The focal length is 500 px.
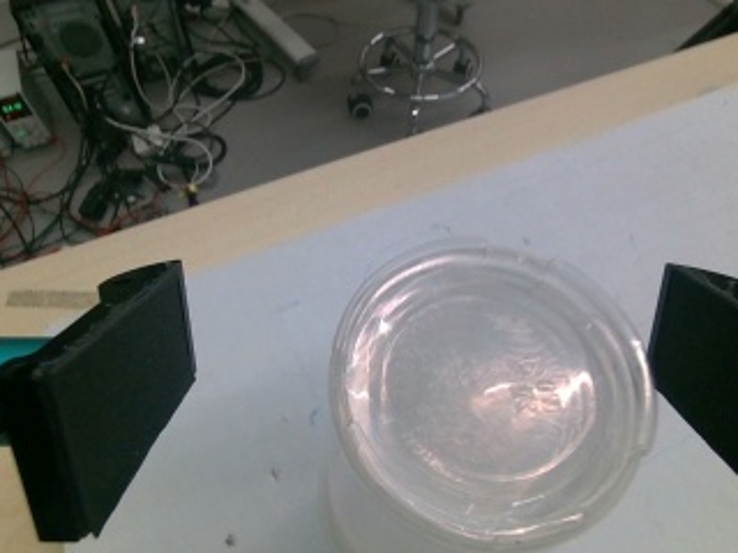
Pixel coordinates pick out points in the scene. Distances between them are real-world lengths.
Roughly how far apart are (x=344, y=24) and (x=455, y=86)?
1.636ft

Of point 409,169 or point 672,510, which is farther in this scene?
point 409,169

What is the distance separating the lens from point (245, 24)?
1.613 m

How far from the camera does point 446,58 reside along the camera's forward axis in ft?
4.712

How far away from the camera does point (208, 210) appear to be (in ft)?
1.186

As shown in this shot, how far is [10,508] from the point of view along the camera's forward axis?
0.250 metres

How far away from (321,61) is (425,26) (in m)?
0.420

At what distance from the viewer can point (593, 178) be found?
1.171ft

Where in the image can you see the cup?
[494, 385]

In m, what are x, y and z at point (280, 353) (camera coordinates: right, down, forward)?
(-0.050, 0.043, 0.280)

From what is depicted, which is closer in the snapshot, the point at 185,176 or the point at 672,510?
the point at 672,510

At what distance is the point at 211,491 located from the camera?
0.789ft

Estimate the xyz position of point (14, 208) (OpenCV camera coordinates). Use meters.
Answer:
(-0.860, -0.165, 1.216)

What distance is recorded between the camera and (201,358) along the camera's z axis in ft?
0.913

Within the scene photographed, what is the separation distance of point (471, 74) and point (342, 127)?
0.405 m

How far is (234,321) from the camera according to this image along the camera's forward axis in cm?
29.2

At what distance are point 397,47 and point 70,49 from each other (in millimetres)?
804

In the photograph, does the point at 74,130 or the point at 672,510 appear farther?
the point at 74,130
